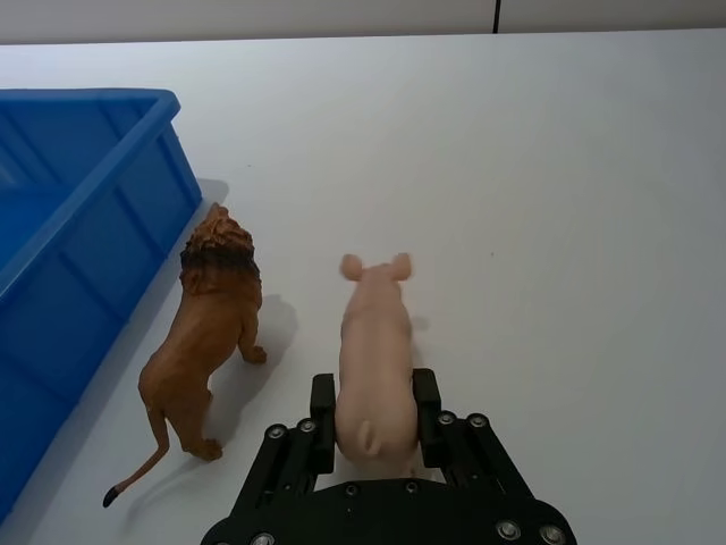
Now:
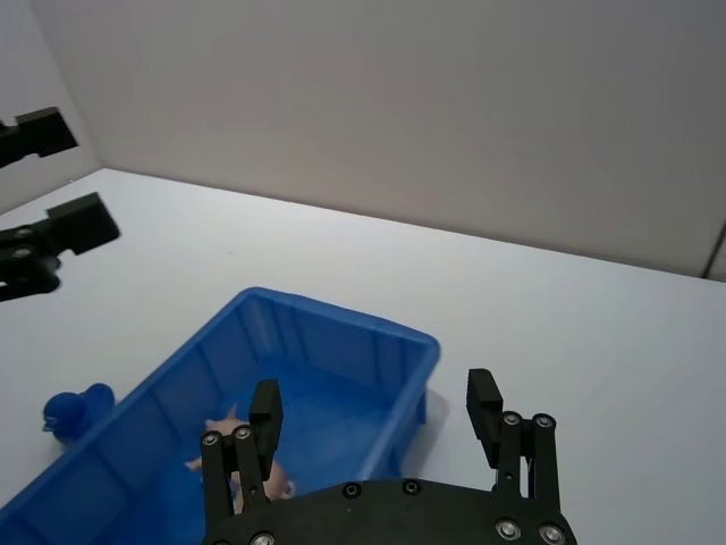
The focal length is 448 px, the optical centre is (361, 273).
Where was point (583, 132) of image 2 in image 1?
out of view
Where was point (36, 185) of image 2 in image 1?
out of view
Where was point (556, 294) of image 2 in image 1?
[349, 71]
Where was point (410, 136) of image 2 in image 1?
out of view
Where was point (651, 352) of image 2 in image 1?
[440, 100]
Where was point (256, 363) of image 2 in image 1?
out of view
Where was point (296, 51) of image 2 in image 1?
out of view
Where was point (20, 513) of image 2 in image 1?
out of view
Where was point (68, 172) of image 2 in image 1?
out of view
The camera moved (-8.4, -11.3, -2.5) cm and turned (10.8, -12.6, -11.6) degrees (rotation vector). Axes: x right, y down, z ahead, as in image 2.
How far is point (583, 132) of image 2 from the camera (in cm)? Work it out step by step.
Match in image 1: out of view, so can't triangulate
Depth by eye ≈ 42.1 cm
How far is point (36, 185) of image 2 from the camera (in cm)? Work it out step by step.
Match in image 1: out of view, so can't triangulate
Depth by eye ≈ 74.2 cm
